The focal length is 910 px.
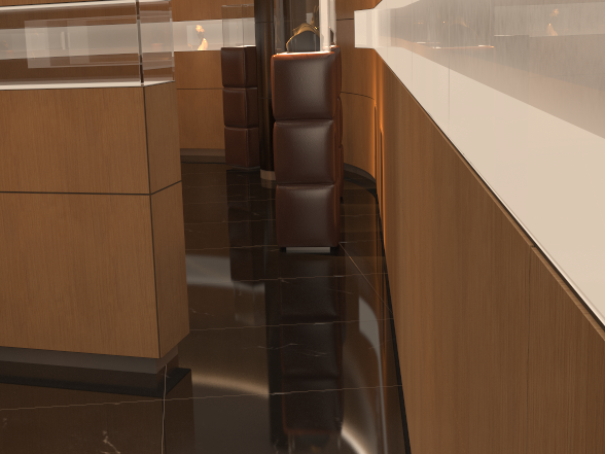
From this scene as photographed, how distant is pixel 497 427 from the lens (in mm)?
1258

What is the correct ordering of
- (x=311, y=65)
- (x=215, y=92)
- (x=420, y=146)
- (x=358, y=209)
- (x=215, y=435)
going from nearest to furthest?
(x=420, y=146) → (x=215, y=435) → (x=311, y=65) → (x=358, y=209) → (x=215, y=92)

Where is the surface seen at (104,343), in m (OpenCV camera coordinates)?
(-1.00, 0.59, 4.57)

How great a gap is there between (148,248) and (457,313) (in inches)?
112

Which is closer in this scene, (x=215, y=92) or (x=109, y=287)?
(x=109, y=287)

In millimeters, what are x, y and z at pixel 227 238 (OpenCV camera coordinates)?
(-621, 94, 7564)

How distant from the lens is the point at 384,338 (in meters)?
5.07

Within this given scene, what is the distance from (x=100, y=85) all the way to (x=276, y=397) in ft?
5.55

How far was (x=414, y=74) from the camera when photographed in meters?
2.98

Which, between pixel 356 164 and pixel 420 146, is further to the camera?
pixel 356 164

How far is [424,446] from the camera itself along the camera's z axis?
2.74 metres

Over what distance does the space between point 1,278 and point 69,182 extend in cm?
67

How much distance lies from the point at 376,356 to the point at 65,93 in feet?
6.78

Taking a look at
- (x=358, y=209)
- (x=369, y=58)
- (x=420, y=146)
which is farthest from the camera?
(x=369, y=58)

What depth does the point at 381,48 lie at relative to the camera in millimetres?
6818

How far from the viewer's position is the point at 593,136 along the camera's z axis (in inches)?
29.2

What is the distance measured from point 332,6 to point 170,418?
5561 mm

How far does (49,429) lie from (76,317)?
76 centimetres

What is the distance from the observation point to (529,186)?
1.02 m

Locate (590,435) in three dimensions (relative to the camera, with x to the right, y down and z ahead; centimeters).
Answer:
(23, 17, 75)

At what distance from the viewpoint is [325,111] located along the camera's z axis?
6.80 metres

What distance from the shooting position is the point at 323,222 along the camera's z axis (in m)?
6.97

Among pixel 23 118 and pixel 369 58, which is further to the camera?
pixel 369 58
